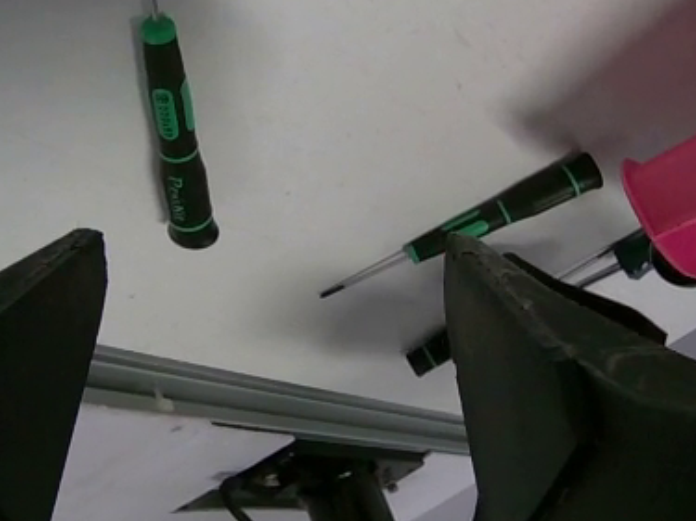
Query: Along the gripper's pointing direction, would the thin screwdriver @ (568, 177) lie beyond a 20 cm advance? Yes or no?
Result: No.
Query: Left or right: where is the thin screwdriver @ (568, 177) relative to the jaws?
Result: Right.
